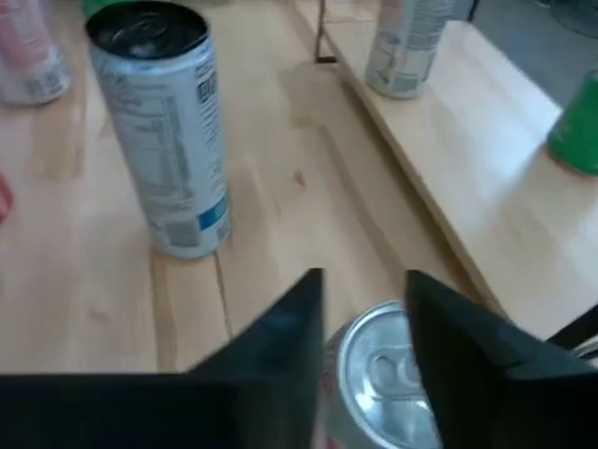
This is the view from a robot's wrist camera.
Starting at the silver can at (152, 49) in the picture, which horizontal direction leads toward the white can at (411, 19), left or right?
Right.
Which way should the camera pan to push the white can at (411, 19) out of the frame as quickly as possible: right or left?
Left.
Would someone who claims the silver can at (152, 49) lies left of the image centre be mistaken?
No.
